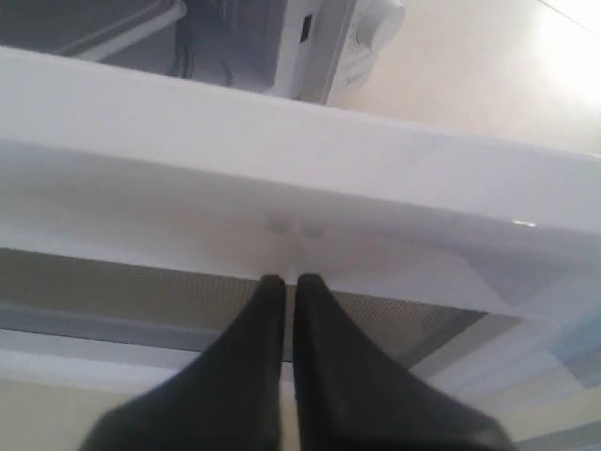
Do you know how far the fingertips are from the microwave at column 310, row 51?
29.6 cm
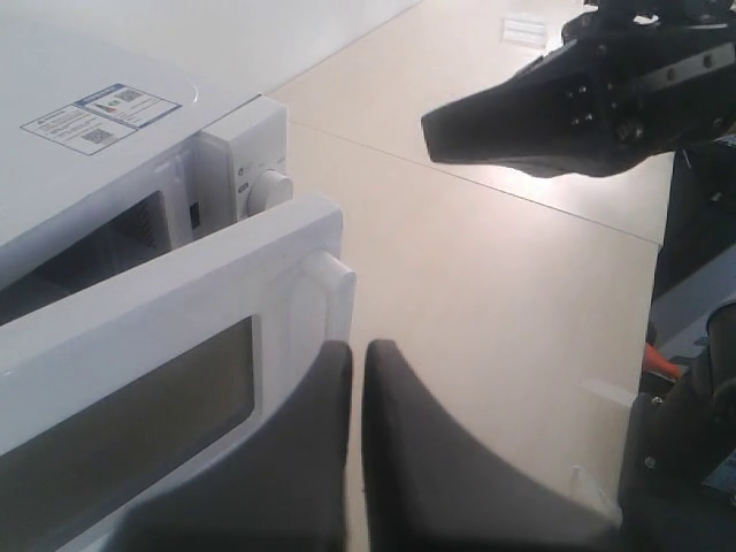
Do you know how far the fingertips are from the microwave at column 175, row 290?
20.5 cm
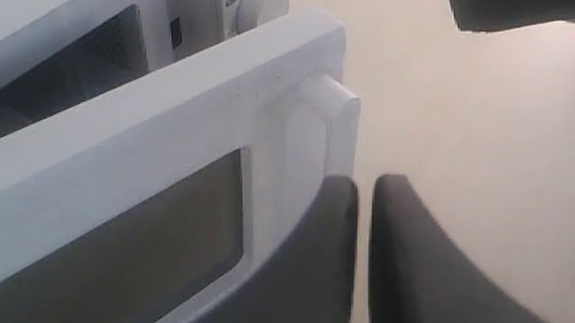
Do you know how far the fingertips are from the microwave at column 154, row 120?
20.6 cm
